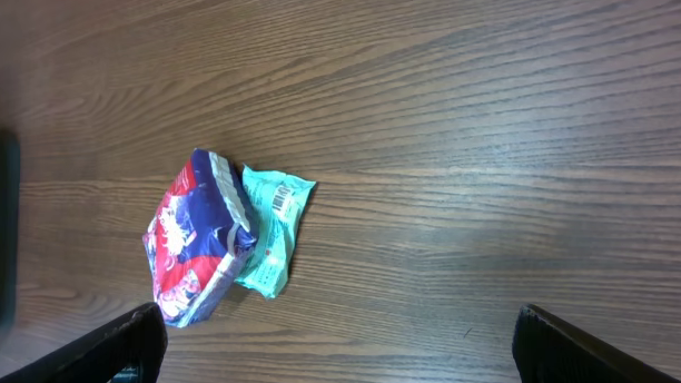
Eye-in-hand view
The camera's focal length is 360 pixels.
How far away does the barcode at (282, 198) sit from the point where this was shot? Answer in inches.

The barcode at (282, 198) appears at a camera distance of 14.0 inches.

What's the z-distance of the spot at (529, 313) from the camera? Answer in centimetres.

The z-distance from the camera to the spot at (529, 313) is 8.9 centimetres.

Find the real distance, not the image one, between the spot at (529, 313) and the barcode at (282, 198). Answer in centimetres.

The distance of the spot at (529, 313) from the barcode at (282, 198) is about 28.8 centimetres.

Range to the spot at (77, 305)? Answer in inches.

The camera sees the spot at (77, 305) at a depth of 20.5 inches.

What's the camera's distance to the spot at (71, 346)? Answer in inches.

The depth of the spot at (71, 346) is 2.7 inches.

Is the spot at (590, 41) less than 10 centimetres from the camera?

No

